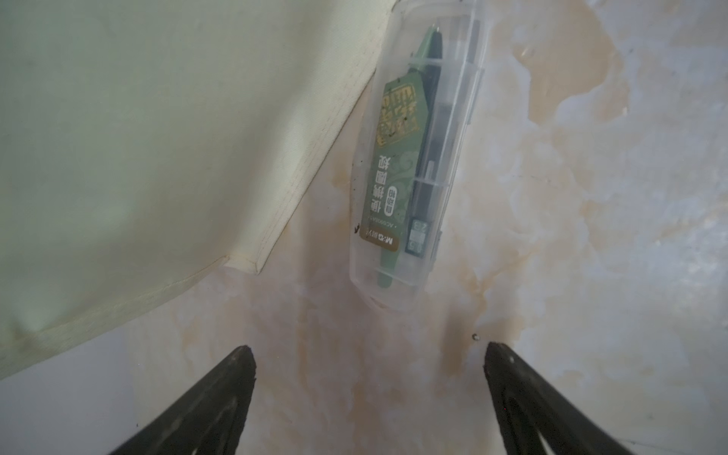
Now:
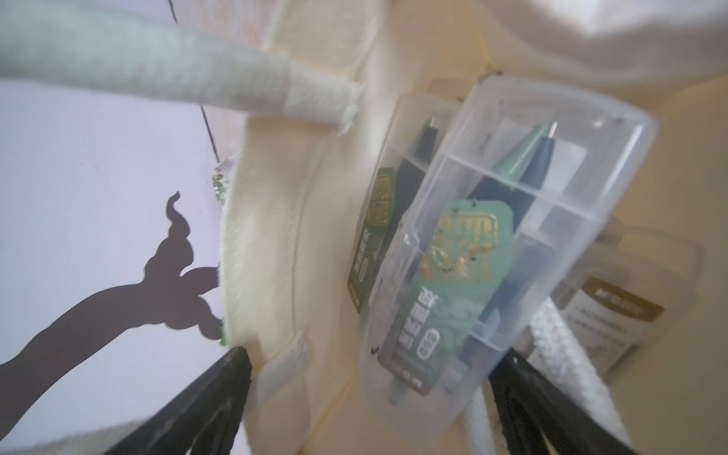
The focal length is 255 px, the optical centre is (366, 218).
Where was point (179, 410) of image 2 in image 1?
on the gripper
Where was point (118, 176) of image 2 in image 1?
out of view
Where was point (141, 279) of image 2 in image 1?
out of view
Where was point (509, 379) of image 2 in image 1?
on the gripper
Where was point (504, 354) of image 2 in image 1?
moved
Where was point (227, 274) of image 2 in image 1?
moved
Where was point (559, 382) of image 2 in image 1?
moved
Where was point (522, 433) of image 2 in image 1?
on the gripper
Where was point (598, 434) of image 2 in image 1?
on the gripper
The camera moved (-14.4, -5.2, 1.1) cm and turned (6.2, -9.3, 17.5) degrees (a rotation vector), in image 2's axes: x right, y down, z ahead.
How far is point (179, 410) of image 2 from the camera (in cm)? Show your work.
Match in image 1: it moves with the camera, so can't triangulate
Depth ≈ 6.4 cm
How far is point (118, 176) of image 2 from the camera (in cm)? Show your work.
Match in image 1: out of view, so can't triangulate
Depth ≈ 31.5 cm
